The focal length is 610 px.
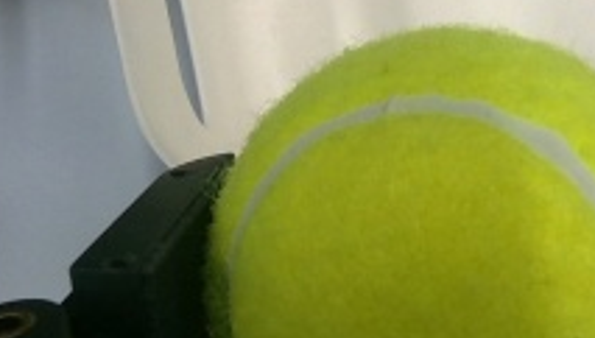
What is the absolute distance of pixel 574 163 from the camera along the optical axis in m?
0.065

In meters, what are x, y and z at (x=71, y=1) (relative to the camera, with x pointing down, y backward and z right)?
(-0.087, -0.346, -0.115)

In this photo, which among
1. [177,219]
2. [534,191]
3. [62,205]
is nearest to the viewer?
[534,191]

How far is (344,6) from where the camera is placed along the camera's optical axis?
0.307 meters

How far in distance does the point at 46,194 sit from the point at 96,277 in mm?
258

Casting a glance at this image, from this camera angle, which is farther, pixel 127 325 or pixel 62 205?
pixel 62 205

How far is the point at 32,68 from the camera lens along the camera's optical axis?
338 mm

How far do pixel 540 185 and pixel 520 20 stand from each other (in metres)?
0.251

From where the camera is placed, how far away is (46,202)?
0.313 meters

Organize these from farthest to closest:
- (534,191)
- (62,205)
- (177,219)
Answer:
(62,205), (177,219), (534,191)

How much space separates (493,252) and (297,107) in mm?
32

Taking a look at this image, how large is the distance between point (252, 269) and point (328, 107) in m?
0.022

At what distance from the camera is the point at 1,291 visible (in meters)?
0.303

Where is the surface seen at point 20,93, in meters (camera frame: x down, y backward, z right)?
(-0.037, -0.334, -0.136)

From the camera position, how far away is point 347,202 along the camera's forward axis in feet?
0.225

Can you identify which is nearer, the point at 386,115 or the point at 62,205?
the point at 386,115

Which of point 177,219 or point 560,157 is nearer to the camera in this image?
point 560,157

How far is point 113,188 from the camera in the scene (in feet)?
1.012

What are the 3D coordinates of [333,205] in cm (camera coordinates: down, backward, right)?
(0.4, -6.9, 0.4)

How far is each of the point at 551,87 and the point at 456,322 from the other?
0.102 ft

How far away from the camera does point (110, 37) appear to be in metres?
0.336

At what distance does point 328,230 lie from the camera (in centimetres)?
6.9

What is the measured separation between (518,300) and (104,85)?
0.296m
